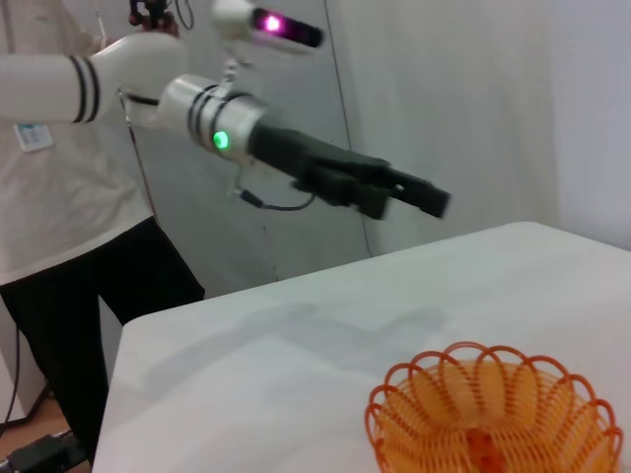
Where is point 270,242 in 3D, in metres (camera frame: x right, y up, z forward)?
(-0.190, -0.017, 2.197)

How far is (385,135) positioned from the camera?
178.8 cm

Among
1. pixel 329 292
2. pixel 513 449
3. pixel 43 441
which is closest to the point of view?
pixel 513 449

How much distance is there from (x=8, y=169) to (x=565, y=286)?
40.58 inches

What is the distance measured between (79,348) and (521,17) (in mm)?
1146

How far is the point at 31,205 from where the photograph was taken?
1.21m

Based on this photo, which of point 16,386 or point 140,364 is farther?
point 16,386

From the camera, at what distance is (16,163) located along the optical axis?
1176 mm

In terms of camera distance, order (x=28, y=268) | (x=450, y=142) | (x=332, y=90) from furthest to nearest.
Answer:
1. (x=332, y=90)
2. (x=450, y=142)
3. (x=28, y=268)

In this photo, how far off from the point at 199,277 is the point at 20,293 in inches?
36.51

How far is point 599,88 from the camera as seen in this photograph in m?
0.74

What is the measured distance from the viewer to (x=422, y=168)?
63.20 inches

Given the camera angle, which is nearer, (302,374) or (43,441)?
(302,374)

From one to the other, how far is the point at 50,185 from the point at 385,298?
832 millimetres

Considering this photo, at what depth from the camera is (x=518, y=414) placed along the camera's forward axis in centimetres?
39.2

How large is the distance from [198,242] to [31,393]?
2.596 feet

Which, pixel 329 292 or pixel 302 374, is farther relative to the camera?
pixel 329 292

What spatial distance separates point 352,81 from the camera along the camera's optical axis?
194.7 cm

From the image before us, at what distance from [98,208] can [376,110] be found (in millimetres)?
888

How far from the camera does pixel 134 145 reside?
202.9 centimetres

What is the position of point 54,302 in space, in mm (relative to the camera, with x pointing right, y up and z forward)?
(-578, -138, 1302)

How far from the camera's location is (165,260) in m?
1.47

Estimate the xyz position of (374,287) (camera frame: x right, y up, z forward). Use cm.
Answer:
(6.5, -6.1, 74.5)
